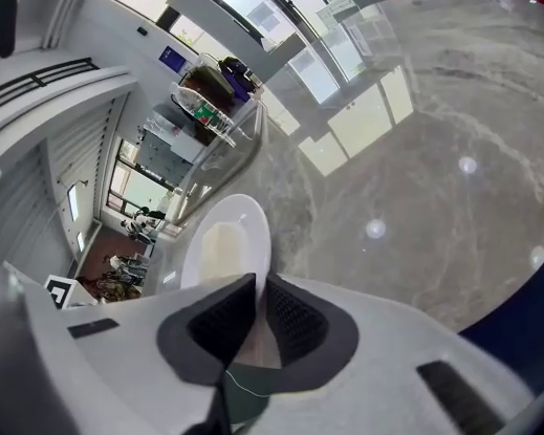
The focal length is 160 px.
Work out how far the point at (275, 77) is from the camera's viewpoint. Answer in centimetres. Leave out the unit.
40.7

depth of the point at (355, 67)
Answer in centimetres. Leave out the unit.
14.8

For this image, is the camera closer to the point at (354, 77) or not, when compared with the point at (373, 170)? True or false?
False

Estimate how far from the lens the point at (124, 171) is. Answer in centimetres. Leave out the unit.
318.5

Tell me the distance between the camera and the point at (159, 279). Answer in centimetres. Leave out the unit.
31.6

